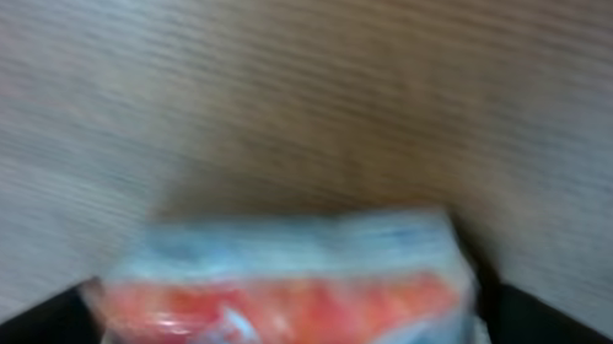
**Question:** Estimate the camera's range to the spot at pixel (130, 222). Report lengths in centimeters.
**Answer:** 10.4 centimeters

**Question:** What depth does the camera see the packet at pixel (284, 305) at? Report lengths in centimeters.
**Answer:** 7.4 centimeters

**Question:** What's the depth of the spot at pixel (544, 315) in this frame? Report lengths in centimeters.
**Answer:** 7.7 centimeters

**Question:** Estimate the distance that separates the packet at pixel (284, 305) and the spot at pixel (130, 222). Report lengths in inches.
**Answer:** 2.1 inches

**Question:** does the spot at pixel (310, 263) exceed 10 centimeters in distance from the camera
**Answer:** no

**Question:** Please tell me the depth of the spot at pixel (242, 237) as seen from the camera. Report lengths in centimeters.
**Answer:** 9.2 centimeters

